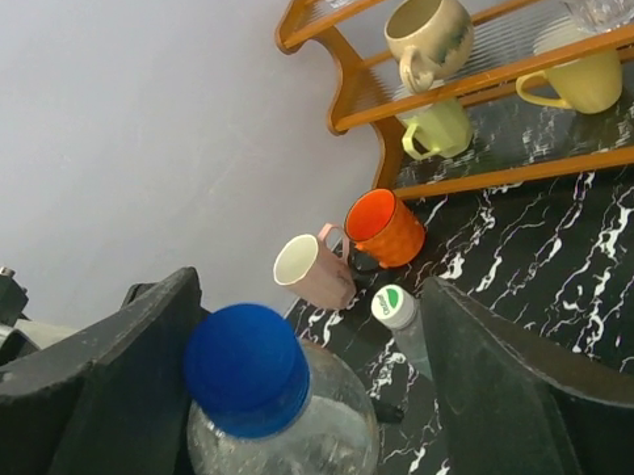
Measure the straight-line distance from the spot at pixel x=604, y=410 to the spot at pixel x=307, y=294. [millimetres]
694 millimetres

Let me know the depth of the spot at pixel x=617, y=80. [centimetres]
61.1 centimetres

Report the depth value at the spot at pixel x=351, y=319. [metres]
0.763 metres

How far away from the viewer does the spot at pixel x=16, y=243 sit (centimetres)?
68.0 centimetres

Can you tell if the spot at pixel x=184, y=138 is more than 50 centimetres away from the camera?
yes

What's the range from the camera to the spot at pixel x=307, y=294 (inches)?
29.3 inches

